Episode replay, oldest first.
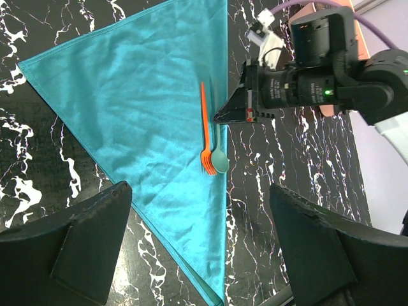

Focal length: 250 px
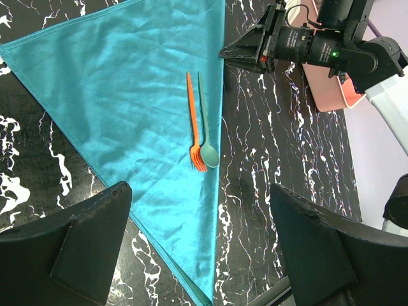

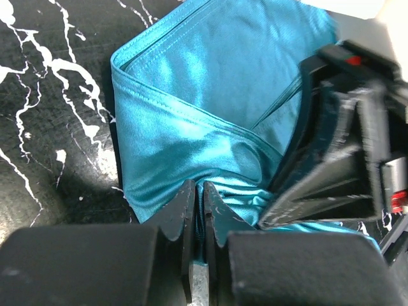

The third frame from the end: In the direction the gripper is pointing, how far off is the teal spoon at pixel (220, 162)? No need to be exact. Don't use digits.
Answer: Twenty-one centimetres
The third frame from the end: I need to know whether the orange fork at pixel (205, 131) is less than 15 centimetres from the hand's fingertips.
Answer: No
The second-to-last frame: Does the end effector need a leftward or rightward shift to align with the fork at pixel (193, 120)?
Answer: Left
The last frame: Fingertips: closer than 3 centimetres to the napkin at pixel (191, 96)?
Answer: No
